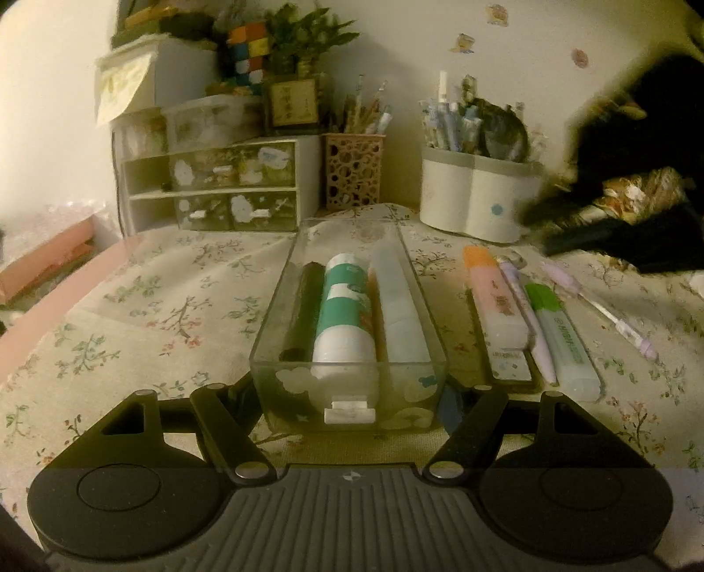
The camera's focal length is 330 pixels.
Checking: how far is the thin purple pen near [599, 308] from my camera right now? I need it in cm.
21.6 cm

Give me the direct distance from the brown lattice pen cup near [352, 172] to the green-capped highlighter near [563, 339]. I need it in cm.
30.2 cm

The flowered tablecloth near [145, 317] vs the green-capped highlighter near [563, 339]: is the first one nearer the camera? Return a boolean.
false

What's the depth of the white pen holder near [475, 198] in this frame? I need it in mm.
304 mm

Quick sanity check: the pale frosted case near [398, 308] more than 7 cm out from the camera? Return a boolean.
true

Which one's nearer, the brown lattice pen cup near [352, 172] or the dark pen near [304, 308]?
the dark pen

